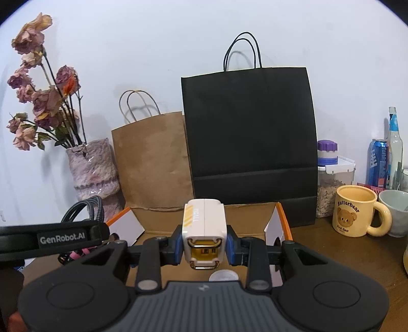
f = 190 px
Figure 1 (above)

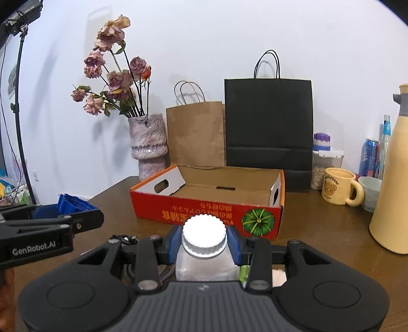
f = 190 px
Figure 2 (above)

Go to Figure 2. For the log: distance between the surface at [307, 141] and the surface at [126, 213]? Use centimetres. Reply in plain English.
53.6 centimeters or so.
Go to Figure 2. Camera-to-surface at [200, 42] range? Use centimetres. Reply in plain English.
That's 54.4 centimeters.
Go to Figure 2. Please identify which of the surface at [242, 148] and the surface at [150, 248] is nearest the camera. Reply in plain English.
The surface at [150, 248], I think.
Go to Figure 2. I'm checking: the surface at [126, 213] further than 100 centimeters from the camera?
no
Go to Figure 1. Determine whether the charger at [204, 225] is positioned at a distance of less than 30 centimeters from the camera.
yes
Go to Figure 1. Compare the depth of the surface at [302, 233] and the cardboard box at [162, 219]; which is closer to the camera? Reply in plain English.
Going with the surface at [302, 233].
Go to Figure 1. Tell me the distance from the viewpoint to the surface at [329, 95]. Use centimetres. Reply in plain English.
About 38.3 centimeters.
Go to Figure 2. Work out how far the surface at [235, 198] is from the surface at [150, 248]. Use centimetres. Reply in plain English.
44.8 centimeters
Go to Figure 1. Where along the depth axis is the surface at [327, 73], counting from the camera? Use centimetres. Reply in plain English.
36.4 centimeters from the camera.
